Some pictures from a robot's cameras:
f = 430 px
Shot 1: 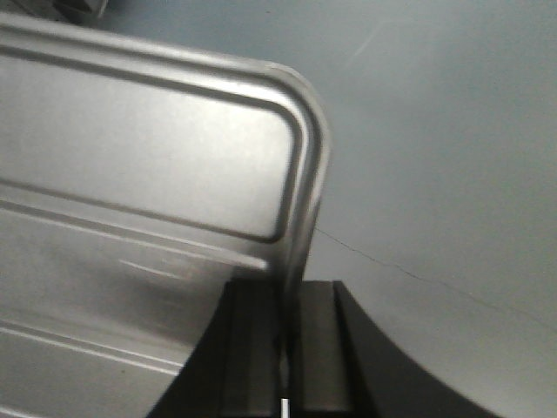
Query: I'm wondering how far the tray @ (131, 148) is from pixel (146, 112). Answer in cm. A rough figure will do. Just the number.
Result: 1
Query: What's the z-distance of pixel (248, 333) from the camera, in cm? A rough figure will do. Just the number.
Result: 9
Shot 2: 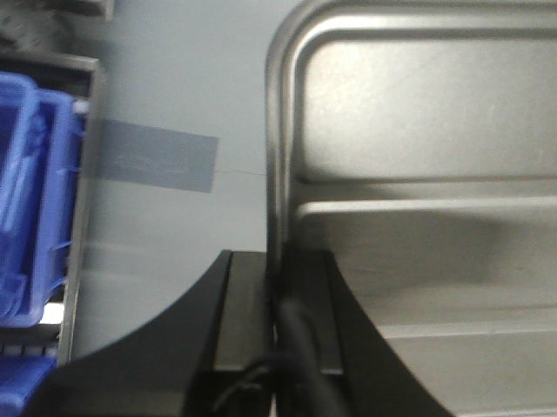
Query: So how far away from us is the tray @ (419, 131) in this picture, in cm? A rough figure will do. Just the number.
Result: 12
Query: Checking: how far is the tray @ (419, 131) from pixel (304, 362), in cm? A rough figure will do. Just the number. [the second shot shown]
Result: 8
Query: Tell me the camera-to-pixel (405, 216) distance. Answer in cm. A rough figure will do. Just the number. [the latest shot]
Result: 13
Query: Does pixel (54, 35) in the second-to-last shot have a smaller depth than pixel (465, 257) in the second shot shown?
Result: Yes
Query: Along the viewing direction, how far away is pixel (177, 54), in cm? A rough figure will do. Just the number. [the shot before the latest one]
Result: 10
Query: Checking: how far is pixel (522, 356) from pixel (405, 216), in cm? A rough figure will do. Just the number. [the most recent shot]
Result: 8
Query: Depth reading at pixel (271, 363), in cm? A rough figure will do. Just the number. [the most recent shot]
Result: 8
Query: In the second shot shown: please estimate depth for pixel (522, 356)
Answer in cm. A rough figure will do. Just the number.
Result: 16
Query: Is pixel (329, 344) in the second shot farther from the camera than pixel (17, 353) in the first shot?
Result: No
